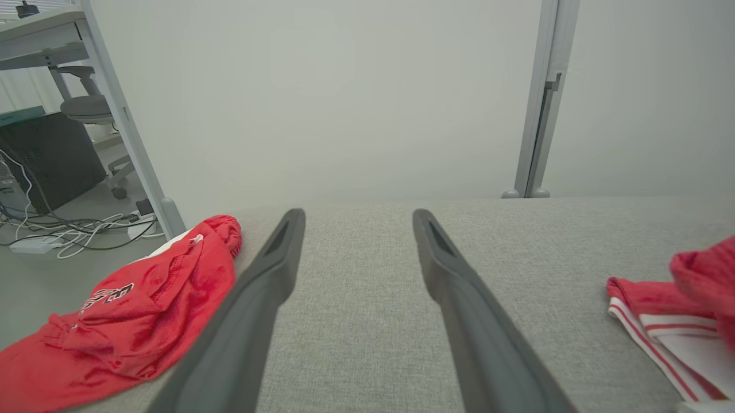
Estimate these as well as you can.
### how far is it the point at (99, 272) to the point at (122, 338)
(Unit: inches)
46.8 in

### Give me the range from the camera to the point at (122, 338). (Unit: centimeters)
19.9 cm

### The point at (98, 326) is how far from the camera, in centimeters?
20.4 cm

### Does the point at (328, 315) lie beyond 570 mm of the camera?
no

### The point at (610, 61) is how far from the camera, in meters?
0.545 m

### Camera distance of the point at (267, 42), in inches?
23.8 in

